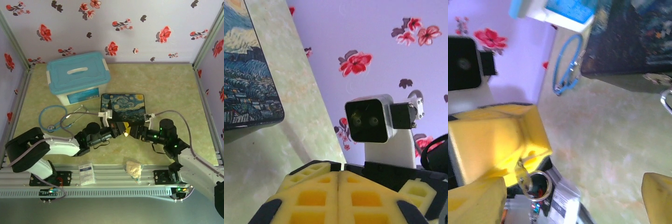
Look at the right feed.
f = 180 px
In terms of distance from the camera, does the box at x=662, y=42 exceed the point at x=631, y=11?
no
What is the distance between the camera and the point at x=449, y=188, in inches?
Around 5.0 inches.
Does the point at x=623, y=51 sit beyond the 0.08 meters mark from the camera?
yes
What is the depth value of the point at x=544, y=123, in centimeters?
That's 59.9 centimeters.
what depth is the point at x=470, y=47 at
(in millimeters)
About 148 millimeters from the camera.
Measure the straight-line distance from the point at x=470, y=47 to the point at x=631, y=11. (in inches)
Straight line: 5.6 inches.
